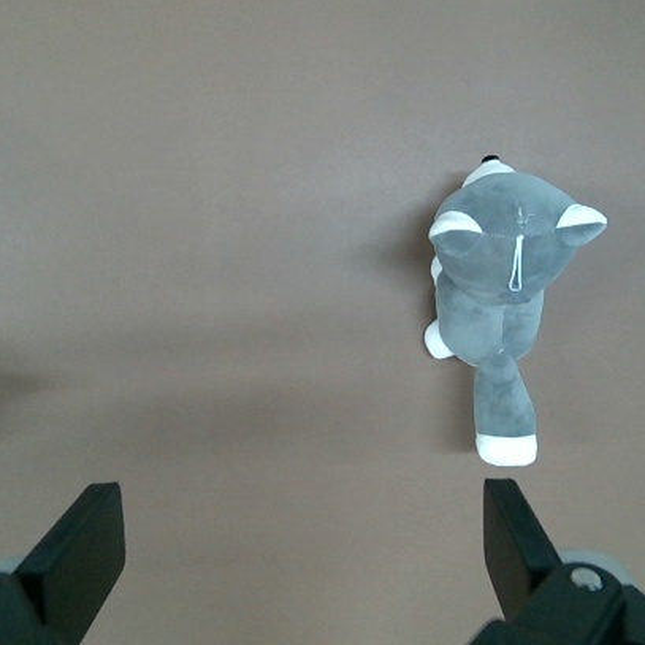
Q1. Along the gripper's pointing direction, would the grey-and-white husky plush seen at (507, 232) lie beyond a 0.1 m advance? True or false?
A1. True.

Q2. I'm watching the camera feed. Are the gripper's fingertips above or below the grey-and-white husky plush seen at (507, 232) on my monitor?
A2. Below.

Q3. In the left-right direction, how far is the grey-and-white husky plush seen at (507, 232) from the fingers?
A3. Right by 0.142 m.

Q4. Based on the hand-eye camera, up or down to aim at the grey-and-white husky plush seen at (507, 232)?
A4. Up.

